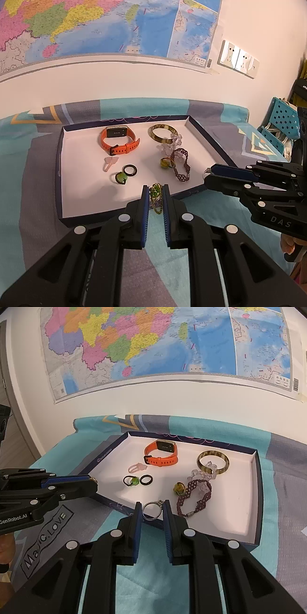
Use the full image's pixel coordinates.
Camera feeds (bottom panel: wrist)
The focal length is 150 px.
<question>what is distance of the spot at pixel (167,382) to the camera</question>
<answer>317 mm</answer>
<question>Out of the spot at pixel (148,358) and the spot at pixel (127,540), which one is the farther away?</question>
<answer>the spot at pixel (148,358)</answer>
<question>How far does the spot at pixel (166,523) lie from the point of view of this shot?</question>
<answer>91 mm</answer>
